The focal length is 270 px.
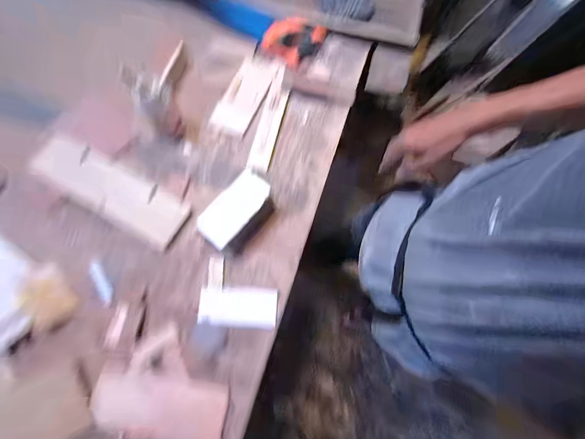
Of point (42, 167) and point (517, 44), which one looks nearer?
point (42, 167)

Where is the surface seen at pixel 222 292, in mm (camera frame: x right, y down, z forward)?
(-149, 154, 571)

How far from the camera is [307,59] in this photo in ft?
2.469

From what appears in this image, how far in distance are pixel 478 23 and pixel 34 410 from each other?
5.988ft

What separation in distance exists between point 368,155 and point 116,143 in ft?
2.150

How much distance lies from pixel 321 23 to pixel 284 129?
355 millimetres

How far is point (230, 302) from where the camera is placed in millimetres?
573

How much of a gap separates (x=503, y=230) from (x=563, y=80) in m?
0.226

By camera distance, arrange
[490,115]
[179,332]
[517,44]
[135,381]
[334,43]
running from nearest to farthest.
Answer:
[490,115]
[135,381]
[179,332]
[334,43]
[517,44]

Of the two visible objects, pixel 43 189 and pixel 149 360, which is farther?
pixel 43 189

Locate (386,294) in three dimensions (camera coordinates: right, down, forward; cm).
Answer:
(15.7, 12.4, 44.9)

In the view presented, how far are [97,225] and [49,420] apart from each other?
0.395 meters

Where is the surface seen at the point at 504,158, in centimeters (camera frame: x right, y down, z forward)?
(24.2, -6.9, 30.8)

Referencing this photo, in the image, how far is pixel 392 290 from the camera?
1.445ft

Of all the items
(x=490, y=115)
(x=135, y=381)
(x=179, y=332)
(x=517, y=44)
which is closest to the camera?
(x=490, y=115)

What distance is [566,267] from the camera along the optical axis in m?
0.180

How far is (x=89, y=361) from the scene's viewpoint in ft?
1.656

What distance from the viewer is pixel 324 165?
2.385ft

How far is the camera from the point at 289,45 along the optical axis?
0.752m

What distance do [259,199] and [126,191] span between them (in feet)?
1.101

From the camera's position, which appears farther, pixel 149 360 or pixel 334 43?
pixel 334 43

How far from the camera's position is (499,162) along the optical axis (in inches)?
12.50

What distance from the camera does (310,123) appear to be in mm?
723
